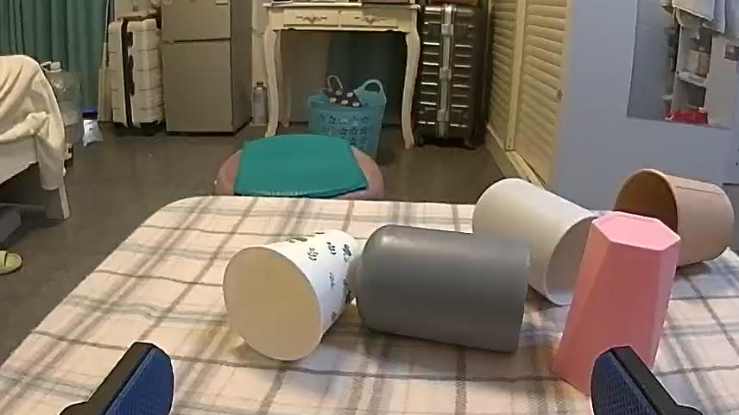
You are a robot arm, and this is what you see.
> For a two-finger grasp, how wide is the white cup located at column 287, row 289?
7.7 centimetres
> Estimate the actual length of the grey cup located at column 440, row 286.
10.2 centimetres
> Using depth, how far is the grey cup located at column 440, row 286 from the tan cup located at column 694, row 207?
23.6 centimetres
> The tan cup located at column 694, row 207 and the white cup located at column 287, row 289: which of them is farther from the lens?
the tan cup
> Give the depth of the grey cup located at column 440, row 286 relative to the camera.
29.8 centimetres
